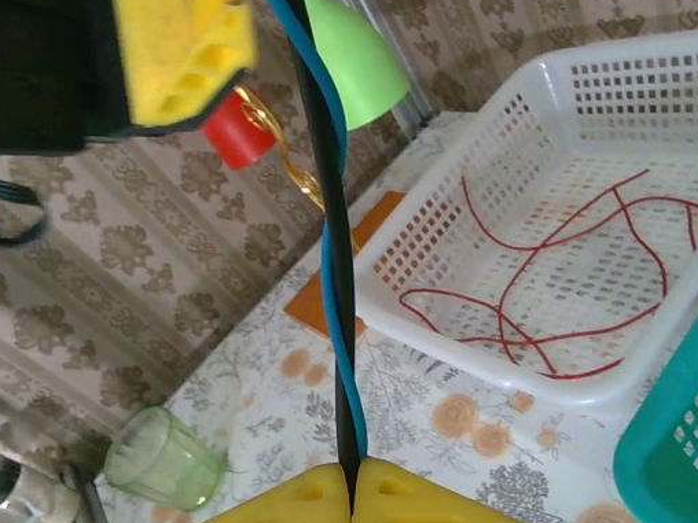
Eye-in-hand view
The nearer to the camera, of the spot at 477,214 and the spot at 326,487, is the spot at 326,487.
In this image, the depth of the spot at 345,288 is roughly 0.09 m.
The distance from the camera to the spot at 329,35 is 0.47 m.
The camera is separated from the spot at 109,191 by 0.66 m.
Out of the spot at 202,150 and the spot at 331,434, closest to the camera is the spot at 331,434.
